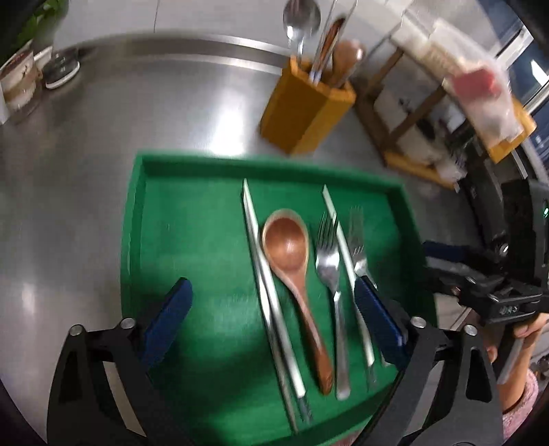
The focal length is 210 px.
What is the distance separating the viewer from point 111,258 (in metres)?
0.139

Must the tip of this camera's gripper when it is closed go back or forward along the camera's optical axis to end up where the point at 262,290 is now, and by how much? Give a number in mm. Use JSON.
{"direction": "forward", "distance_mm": 34}

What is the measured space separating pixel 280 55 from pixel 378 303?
0.437 m

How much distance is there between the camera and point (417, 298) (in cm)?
22.6

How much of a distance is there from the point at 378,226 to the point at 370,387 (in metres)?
0.201

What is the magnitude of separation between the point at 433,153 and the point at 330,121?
0.313 metres

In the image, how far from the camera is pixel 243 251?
176 millimetres

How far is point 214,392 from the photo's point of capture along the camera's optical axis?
0.118 metres

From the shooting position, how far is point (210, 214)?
17.7 cm

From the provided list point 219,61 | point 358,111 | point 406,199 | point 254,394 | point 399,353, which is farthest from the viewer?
point 358,111

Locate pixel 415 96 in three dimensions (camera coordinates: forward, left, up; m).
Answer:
(0.444, -0.421, 0.371)

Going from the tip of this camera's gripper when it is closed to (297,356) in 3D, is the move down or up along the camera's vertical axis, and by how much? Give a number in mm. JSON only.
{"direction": "down", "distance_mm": 81}

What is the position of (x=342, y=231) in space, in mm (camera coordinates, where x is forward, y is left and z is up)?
(224, -75, -11)

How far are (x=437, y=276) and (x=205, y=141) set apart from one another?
0.265m

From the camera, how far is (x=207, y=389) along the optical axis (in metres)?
0.117

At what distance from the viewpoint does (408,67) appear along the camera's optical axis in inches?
13.75

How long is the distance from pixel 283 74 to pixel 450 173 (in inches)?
21.08

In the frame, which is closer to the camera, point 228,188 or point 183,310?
point 183,310

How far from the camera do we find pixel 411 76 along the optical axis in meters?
0.377

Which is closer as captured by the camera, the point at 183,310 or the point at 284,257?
the point at 183,310

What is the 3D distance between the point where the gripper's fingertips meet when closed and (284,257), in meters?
0.047

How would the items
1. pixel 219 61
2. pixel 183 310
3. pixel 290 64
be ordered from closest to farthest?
pixel 183 310
pixel 290 64
pixel 219 61

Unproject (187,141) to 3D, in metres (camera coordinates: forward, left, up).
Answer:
(0.212, 0.098, 0.090)

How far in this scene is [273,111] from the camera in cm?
22.0

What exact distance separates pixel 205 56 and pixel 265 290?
0.408m

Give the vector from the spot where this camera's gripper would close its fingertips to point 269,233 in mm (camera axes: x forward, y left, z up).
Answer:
(45, 4, 25)

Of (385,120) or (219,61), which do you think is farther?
(385,120)
